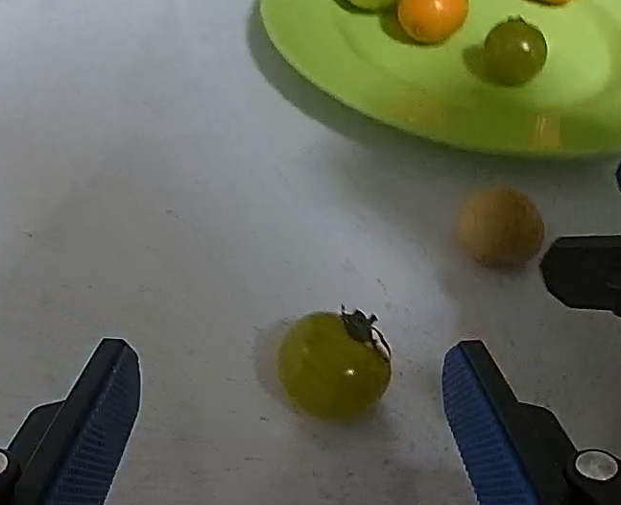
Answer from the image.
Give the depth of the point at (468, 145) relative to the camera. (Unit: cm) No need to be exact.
20
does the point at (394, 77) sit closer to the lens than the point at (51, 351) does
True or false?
false
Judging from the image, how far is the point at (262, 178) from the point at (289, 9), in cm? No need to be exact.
10
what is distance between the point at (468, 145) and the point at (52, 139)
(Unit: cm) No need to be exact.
17
